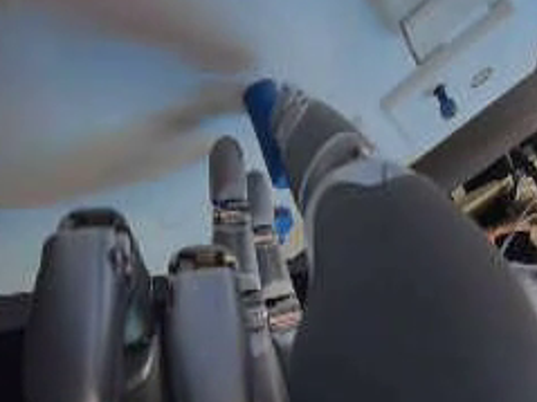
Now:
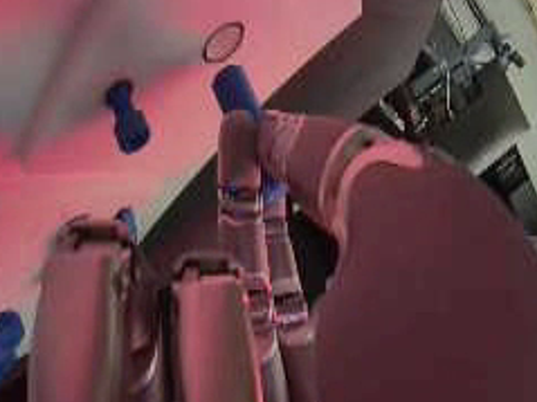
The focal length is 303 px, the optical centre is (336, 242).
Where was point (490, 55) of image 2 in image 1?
out of view
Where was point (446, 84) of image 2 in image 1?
out of view
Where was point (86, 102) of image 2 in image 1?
[428, 86]
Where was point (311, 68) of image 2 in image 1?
[500, 102]
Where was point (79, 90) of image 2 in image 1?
[431, 80]
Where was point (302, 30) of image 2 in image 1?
[507, 76]
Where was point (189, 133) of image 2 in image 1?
[437, 126]
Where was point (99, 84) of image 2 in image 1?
[438, 80]
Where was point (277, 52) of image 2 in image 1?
[493, 87]
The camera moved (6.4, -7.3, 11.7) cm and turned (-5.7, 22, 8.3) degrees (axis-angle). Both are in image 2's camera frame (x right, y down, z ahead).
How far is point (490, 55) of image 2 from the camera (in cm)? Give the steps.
Match in image 1: out of view, so can't triangulate
Depth by eye ≈ 124.1 cm
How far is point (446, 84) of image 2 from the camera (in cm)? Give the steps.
Match in image 1: out of view, so can't triangulate
Depth by eye ≈ 126.7 cm
